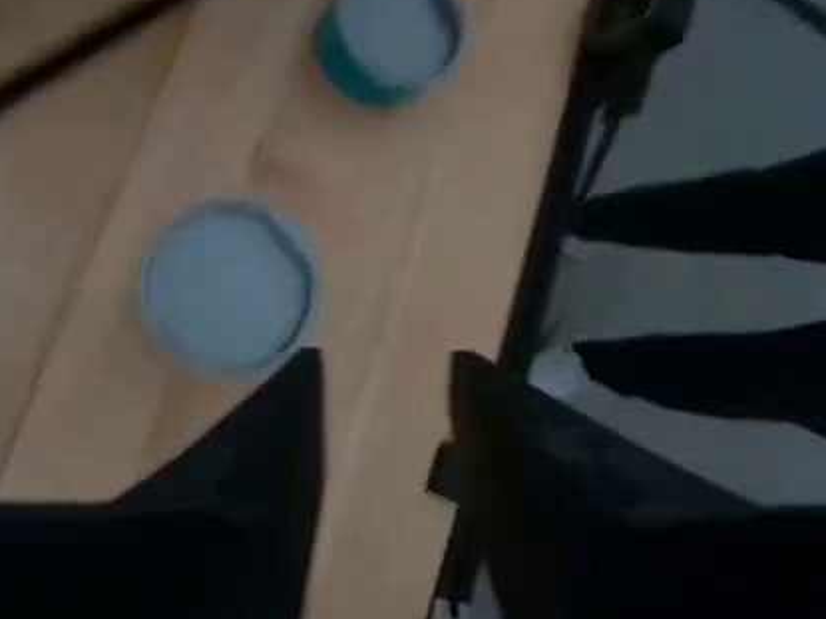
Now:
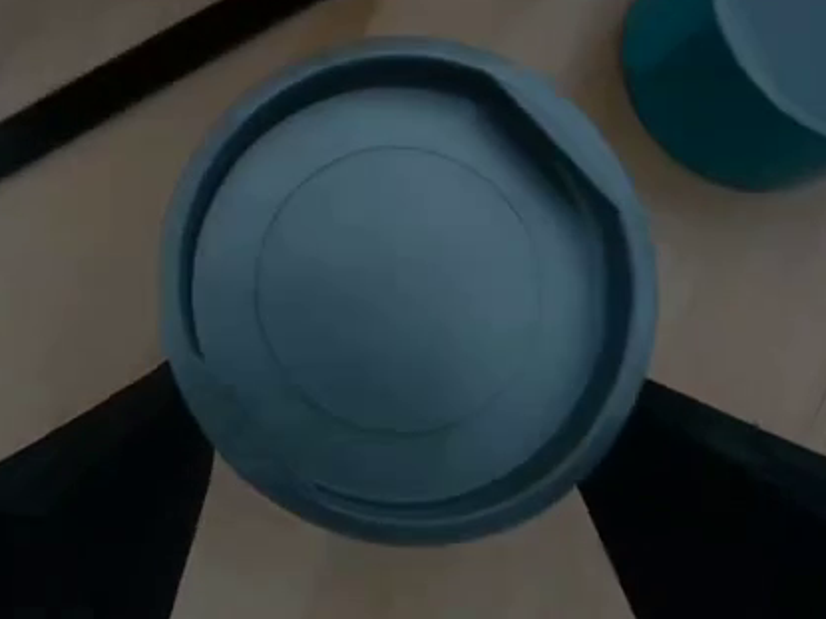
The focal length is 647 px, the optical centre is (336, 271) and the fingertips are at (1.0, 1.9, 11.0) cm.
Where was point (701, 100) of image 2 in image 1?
[346, 68]
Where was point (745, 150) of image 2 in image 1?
[368, 89]
